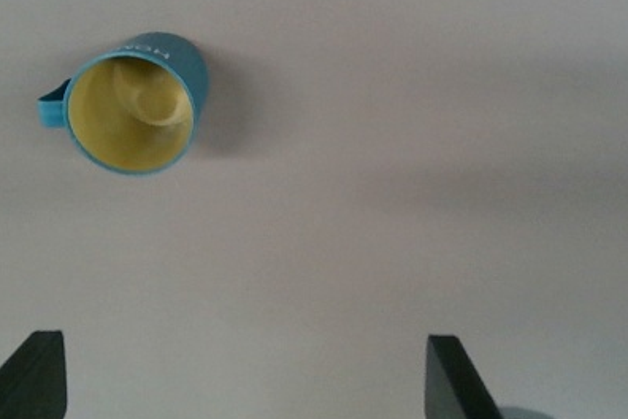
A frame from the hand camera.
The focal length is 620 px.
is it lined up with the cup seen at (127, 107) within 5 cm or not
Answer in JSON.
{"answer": false}
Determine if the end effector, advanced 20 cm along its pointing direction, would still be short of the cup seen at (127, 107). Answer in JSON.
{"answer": true}
